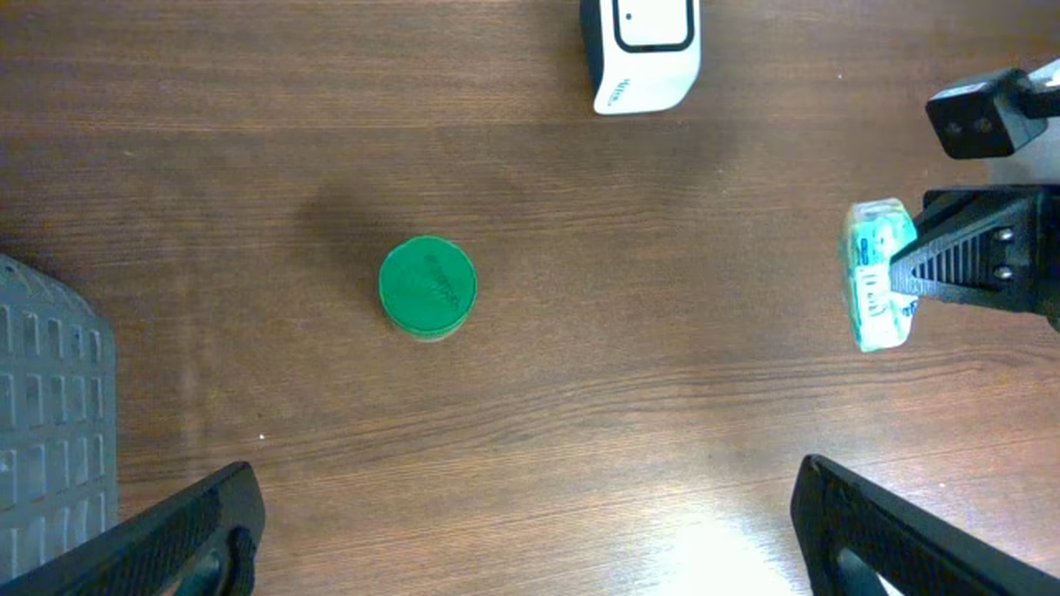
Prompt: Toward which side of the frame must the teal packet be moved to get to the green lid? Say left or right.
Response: left

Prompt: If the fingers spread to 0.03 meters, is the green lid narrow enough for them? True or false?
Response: False.

